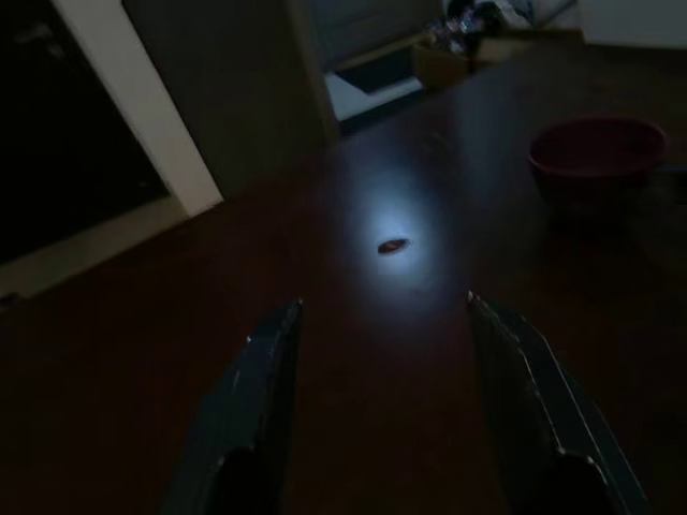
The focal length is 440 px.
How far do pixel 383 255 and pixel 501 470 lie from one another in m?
0.312

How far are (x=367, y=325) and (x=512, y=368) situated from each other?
0.251 metres

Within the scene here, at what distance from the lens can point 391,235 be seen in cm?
41.6

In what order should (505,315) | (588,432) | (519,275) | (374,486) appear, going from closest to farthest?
(588,432)
(505,315)
(374,486)
(519,275)

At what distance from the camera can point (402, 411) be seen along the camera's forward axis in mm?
269

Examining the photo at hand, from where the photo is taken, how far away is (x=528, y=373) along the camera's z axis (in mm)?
77

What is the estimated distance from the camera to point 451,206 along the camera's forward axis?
0.425m

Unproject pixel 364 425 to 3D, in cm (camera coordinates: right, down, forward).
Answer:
(1.2, 10.4, 27.0)

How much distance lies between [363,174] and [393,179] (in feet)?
0.148

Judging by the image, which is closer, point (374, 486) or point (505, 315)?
point (505, 315)

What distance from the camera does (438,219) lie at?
1.361 feet

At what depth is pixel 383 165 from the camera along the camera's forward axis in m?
0.527

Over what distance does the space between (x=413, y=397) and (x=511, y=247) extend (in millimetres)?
154

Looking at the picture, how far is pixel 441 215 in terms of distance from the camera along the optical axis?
0.418 metres

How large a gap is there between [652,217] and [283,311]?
34.6 cm

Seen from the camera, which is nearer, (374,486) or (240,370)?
(240,370)

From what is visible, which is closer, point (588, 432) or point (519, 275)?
point (588, 432)

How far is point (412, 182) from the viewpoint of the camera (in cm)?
47.9

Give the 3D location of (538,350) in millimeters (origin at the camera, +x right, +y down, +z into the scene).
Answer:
(36, 18, 82)

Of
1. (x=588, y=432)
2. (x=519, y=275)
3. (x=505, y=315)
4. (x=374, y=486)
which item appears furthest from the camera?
(x=519, y=275)

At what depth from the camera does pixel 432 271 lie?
1.178 ft

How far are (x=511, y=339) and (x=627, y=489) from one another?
0.030 metres

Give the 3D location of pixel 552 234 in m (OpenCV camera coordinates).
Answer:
(0.167, -0.018, 0.353)
